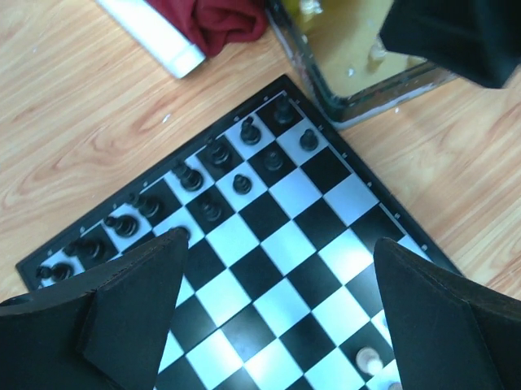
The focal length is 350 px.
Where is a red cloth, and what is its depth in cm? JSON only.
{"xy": [215, 22], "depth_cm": 30.2}
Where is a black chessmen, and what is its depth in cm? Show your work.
Location: (124, 223)
Edges: (107, 226), (137, 226)
Span in pixels = 137 - 107 = 30 px
Actual span ≈ 2.4 cm
Distance from the camera = focal length × actual span / span in pixels = 350 × 2.4 / 30 = 28.0 cm
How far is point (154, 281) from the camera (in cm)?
11.3
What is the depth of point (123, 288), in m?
0.091
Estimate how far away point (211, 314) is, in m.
0.267
